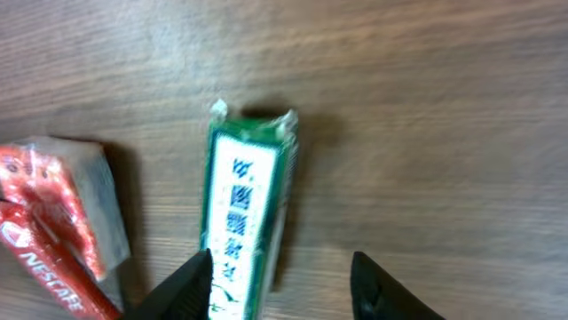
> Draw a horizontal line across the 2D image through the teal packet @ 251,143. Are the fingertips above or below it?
The fingertips appear below the teal packet @ 251,143 in the 2D image.
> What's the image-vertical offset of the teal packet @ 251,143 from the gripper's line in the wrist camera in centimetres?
Looks like 3.6 cm up.
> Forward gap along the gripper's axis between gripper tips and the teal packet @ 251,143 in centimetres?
1.8 cm along the approach axis.
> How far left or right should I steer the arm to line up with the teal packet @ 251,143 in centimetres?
Maybe 1.0 cm left.
